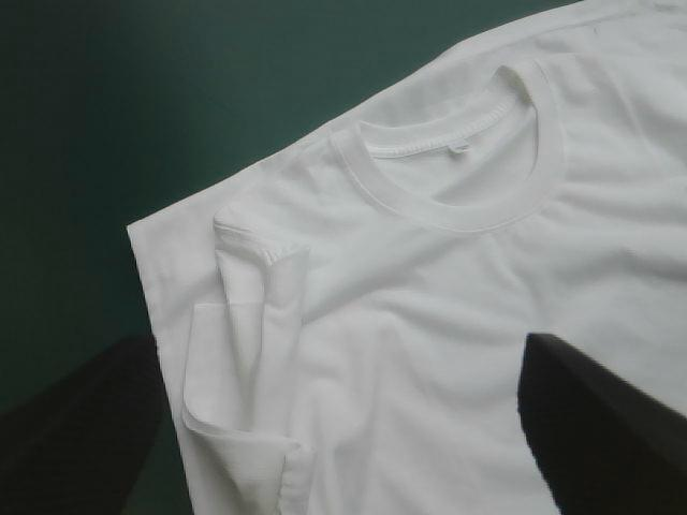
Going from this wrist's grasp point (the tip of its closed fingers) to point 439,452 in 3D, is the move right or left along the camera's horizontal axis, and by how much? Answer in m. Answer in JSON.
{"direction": "right", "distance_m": 0.062}

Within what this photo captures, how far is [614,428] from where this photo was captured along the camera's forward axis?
84 mm

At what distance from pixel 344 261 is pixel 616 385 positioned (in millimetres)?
295

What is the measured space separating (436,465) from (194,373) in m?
0.165

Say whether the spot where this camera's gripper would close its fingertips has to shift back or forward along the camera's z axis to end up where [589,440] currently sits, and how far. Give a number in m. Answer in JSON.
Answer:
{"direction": "back", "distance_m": 0.029}

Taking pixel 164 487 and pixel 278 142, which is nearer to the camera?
pixel 164 487

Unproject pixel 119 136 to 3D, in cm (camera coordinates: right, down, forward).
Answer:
(-17.6, -7.6, 43.0)

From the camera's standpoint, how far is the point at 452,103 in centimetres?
44.1

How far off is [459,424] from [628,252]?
0.178m

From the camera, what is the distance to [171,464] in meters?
0.335

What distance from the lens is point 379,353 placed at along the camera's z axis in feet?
1.180

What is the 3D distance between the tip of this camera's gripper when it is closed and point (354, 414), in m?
0.240

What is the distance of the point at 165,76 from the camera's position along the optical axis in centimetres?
45.3

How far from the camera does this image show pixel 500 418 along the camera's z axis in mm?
344

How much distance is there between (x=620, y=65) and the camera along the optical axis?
0.455 meters

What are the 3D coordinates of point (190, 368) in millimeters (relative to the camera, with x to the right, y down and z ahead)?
(-98, 91, 354)

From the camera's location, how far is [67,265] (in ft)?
1.269

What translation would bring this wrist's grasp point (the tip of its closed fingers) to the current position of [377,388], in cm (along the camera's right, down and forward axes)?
(2.4, 7.3, 23.1)

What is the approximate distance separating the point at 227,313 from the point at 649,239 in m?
0.311

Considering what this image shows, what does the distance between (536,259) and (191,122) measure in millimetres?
289

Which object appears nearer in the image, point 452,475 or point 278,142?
point 452,475

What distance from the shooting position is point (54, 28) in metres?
0.473

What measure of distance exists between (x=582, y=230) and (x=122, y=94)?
1.250 ft

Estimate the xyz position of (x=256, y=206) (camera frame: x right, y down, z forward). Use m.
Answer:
(-0.063, -0.019, 0.402)
